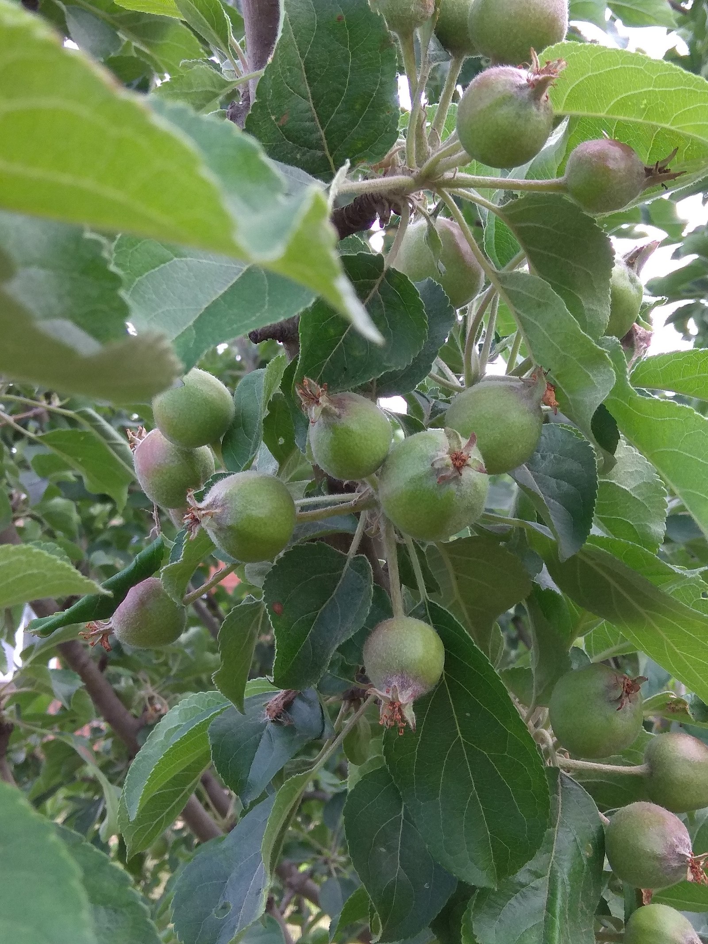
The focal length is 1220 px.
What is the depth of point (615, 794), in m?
0.382
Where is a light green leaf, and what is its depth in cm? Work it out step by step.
Pixel: (168, 769)
Edge pixels: (128, 850), (208, 692)
Size in pixels = √((208 − 128)² + (850 − 692)²) = 177 px
True size ≈ 6.0 cm
Distance from the camera = focal length × true size / size in pixels = 1220 × 6.0 / 177 = 41.4 cm
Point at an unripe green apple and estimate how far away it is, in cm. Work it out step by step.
Pixel: (432, 484)
Edge pixels: (409, 533), (458, 433)
Size in pixels = √((458 − 409)² + (533 − 433)²) = 111 px
True size ≈ 2.8 cm
Distance from the camera = focal length × true size / size in pixels = 1220 × 2.8 / 111 = 30.8 cm
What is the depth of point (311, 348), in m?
0.317
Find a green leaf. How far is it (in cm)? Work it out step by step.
Pixel: (472, 768)
Edge pixels: (438, 606), (492, 886)
Size in pixels = √((492 − 438)² + (886 − 606)²) = 285 px
True size ≈ 7.8 cm
Distance from the camera = focal length × true size / size in pixels = 1220 × 7.8 / 285 = 33.4 cm
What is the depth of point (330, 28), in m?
0.313
